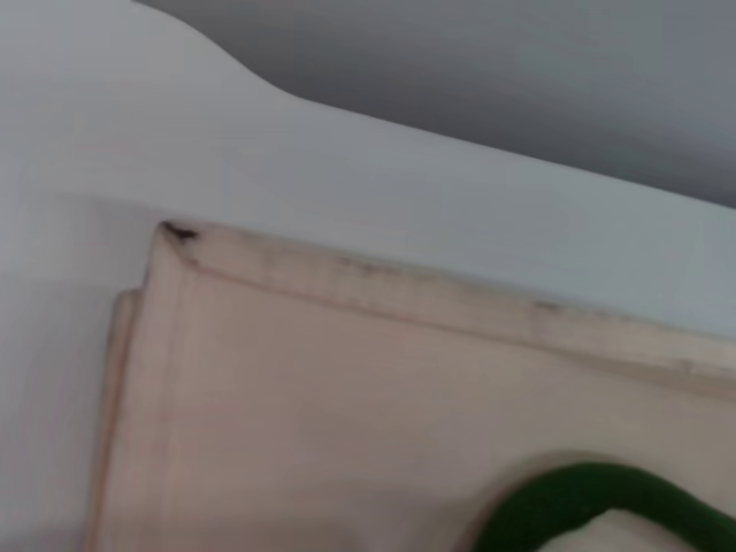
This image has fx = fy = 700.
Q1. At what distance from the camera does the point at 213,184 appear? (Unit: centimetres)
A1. 24.0 centimetres

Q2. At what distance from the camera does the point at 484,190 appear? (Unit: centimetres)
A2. 27.8 centimetres

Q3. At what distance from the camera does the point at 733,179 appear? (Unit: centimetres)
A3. 39.2 centimetres

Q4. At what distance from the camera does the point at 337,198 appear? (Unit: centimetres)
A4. 25.6 centimetres

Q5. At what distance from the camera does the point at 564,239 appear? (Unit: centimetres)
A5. 28.6 centimetres

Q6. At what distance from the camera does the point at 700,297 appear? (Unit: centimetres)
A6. 30.5 centimetres

